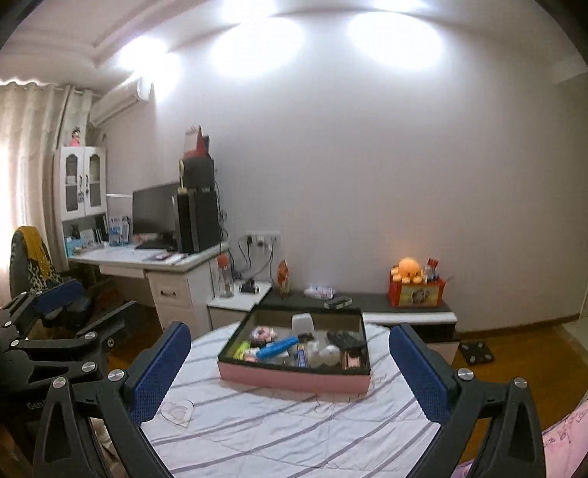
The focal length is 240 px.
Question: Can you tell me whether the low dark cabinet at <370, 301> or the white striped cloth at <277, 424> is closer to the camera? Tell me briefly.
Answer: The white striped cloth is nearer the lens.

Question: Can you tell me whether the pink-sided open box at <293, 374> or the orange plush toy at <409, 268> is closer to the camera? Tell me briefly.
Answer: The pink-sided open box is nearer the lens.

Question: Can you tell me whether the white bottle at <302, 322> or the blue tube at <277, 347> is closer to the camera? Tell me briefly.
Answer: The blue tube is nearer the lens.

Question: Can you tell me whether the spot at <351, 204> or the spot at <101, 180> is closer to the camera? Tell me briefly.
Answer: The spot at <351, 204> is nearer the lens.

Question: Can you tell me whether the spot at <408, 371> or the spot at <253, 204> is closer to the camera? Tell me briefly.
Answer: The spot at <408, 371> is nearer the lens.

